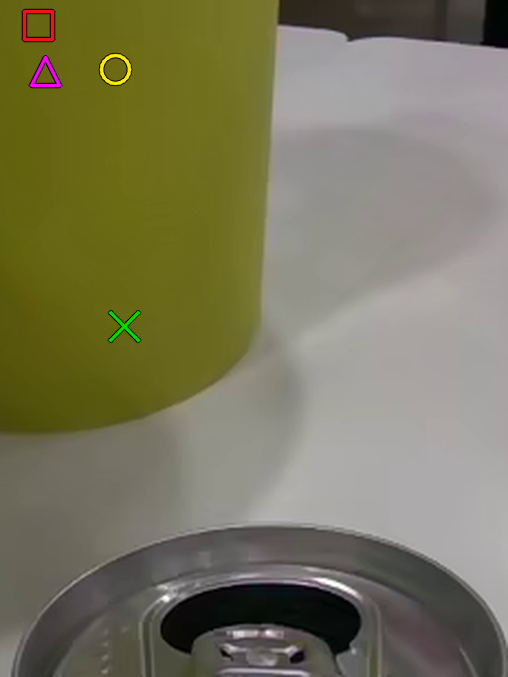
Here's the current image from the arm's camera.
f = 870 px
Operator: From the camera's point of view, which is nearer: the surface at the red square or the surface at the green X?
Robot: The surface at the red square.
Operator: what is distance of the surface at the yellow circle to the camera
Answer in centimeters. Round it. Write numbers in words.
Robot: Twenty-five centimetres.
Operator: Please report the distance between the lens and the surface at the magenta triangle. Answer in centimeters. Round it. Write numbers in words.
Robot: Twenty-four centimetres.
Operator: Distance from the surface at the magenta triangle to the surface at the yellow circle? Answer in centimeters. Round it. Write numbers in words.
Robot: Two centimetres.
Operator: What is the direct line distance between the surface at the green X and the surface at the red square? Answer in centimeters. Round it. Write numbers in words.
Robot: Ten centimetres.
